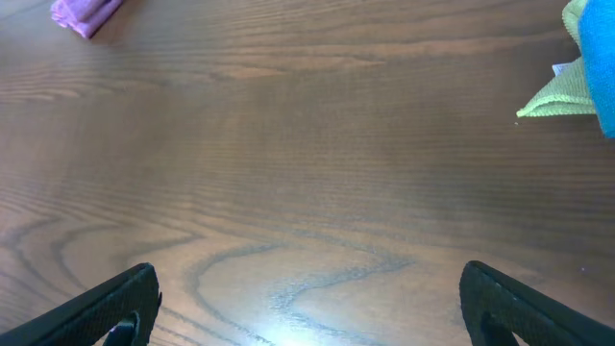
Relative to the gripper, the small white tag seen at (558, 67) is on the right.
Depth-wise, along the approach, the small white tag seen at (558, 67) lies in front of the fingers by 7.0in.
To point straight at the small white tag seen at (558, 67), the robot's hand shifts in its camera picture up.
